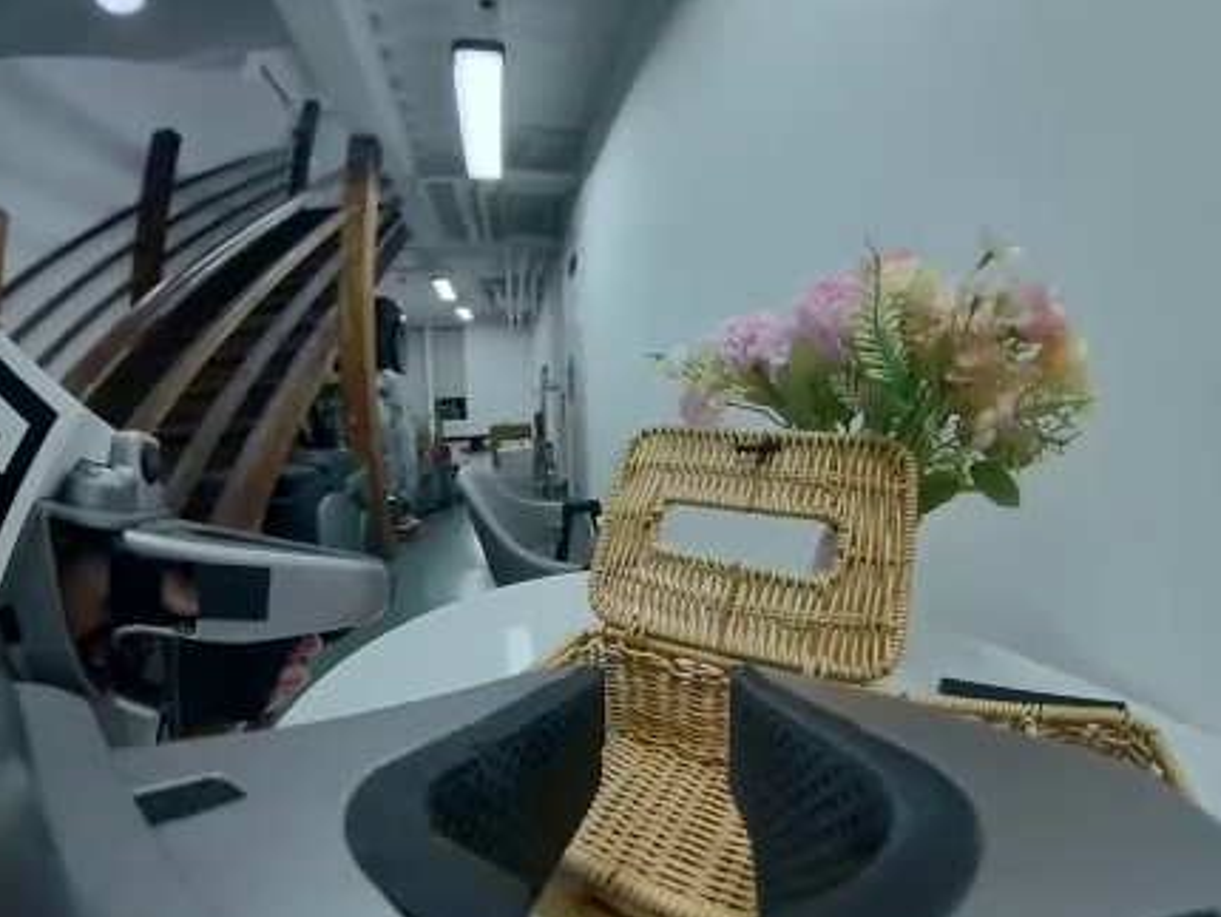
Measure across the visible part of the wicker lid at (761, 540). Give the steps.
True size ≈ 17.9 cm
Edges: (605, 511), (909, 569)
Apparent size = √((909 - 605)² + (569 - 511)²) = 309 px
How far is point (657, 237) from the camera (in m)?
1.283
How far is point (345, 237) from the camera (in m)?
1.877
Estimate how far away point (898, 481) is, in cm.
21.4
